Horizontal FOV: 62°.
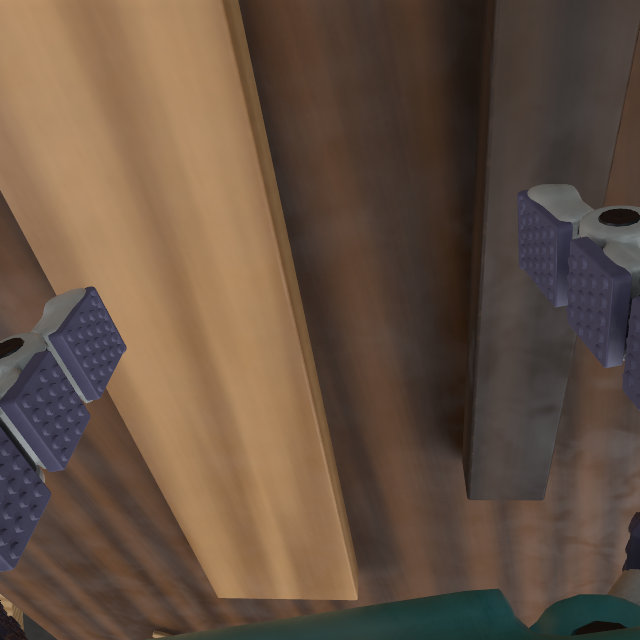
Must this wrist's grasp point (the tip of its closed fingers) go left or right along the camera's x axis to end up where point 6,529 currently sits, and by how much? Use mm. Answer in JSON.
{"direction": "left", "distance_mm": 55}

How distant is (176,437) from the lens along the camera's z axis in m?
0.357

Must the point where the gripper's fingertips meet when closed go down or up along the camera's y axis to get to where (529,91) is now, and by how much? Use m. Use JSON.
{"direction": "up", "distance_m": 0.074}

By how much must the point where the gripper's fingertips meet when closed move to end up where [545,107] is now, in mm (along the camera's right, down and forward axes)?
(90, -69, 55)

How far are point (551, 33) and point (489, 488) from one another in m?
0.269

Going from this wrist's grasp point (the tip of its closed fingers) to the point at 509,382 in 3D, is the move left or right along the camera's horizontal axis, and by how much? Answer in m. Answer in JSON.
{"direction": "right", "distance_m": 0.108}

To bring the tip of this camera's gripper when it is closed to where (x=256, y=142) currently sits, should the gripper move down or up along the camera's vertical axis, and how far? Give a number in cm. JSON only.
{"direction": "up", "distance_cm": 6.6}

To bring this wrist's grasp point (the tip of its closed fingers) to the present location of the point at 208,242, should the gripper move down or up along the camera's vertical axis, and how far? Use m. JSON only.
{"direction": "up", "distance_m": 0.026}

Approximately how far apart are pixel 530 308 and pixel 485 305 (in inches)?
0.85

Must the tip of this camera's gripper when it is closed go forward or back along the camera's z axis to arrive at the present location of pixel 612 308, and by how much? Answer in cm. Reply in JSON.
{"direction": "back", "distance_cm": 4.8}

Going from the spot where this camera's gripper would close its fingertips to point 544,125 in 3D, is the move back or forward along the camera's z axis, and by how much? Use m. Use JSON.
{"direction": "forward", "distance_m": 0.059}

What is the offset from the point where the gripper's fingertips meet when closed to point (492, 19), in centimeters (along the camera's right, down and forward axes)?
(6.5, -9.5, 4.2)

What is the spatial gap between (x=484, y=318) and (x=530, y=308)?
2.2 centimetres

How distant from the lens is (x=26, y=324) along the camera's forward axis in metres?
0.346

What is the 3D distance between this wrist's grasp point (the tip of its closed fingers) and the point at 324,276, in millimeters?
155

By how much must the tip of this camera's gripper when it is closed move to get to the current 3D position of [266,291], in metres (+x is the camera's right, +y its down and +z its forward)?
(-0.024, -0.002, 0.130)

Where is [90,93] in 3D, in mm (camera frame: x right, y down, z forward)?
(-97, -96, 226)

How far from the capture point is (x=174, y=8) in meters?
0.204

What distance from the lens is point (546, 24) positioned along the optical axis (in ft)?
0.614

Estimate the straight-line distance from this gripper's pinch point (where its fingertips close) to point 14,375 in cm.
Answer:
7.5
